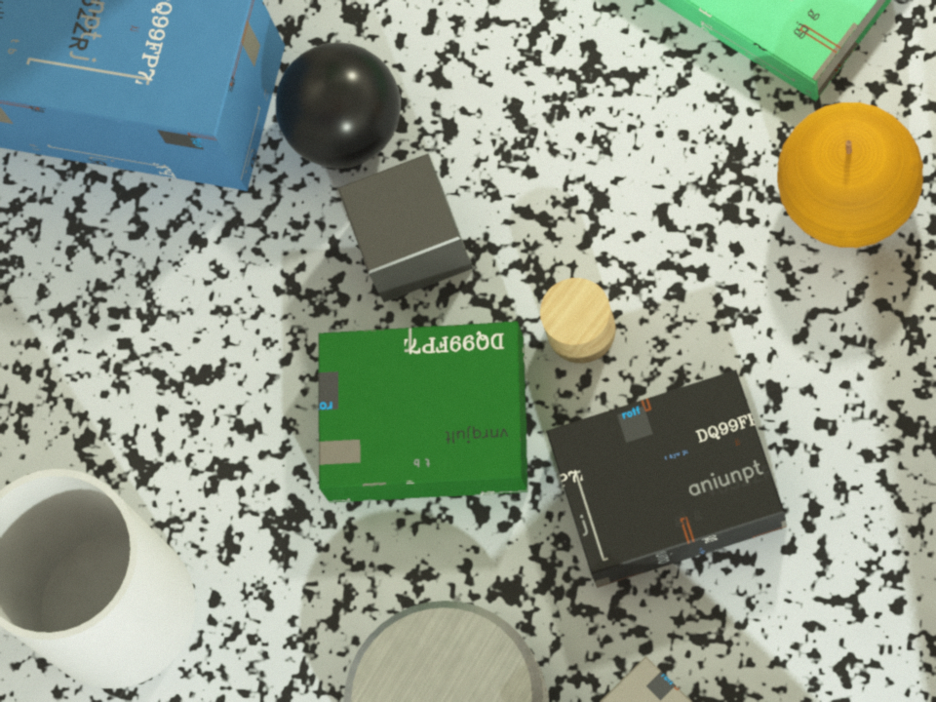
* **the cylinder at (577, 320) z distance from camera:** 1.31 m.
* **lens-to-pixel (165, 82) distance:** 1.33 m.
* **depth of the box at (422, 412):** 1.31 m.
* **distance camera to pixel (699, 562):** 1.31 m.
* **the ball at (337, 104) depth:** 1.33 m.
